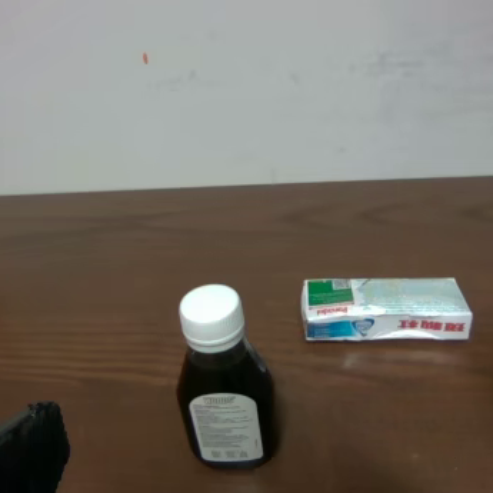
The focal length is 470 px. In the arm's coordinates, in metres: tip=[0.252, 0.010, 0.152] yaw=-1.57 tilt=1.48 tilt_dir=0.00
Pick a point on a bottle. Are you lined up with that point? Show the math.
Bottle: pixel (225, 387)
Spot straight below the gripper: below the image
Error right in the image ≈ -0.030 m
Error up in the image ≈ 0.100 m
Image right, in the arm's axes = (cos(yaw), sin(yaw)) = (cos(-1.57), sin(-1.57)) = (0.001, -1.000)
Image up, in the arm's axes = (-sin(yaw), cos(yaw)) = (1.000, 0.001)
Move = error right * image right + error up * image up = -0.030 * (0.001, -1.000) + 0.100 * (1.000, 0.001) = (0.100, 0.030) m
Target = tip + move = (0.252, 0.010) + (0.100, 0.030) = (0.352, 0.040) m
Distance to move = sqrt(0.100^2 + 0.030^2) = 0.104 m
Lined up (within 0.02 m)? 0.104 >= 0.02, so no
